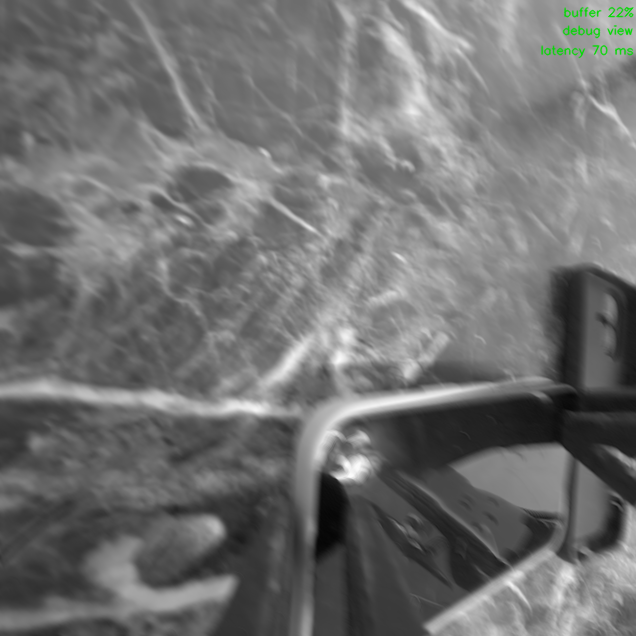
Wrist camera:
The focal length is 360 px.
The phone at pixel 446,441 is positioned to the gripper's right.
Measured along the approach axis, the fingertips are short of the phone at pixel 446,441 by 1.1 inches.
